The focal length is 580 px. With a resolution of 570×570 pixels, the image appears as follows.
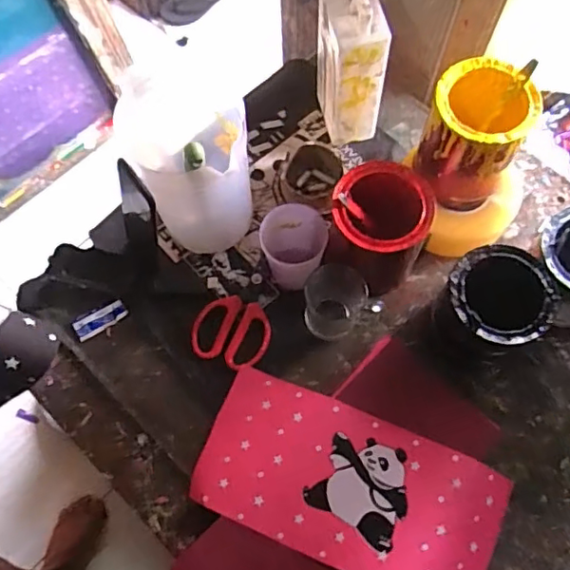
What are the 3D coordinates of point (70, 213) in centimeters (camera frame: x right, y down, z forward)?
(-58.7, -19.7, 159.7)

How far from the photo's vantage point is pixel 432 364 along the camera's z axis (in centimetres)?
70.7

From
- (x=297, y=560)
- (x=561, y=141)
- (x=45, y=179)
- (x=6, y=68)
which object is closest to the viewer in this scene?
(x=297, y=560)

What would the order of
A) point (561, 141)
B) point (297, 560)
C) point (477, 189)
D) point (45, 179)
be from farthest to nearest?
1. point (45, 179)
2. point (561, 141)
3. point (477, 189)
4. point (297, 560)

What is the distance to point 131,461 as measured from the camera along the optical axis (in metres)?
0.68

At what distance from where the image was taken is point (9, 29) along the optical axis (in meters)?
1.30

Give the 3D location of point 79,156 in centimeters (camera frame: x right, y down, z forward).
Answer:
(-54.5, -34.1, 154.4)

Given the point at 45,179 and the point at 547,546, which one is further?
the point at 45,179

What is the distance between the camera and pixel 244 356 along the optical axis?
27.69 inches

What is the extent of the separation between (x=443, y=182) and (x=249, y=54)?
1.34m

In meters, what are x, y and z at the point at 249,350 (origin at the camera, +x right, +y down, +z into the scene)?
(-0.043, 0.079, 0.706)

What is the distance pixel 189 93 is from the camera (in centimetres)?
180.8

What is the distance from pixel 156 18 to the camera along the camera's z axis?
1.74m

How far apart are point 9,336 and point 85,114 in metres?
1.18

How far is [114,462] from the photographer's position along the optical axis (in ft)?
2.22

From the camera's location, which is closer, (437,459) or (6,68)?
(437,459)

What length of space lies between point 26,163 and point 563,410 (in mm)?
1355

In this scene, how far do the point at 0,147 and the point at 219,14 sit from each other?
0.77 meters

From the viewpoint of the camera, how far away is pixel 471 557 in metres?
0.61

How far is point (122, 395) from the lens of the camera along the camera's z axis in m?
0.70

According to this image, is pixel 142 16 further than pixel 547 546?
Yes

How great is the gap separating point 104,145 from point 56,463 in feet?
2.69

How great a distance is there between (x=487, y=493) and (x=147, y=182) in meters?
0.49
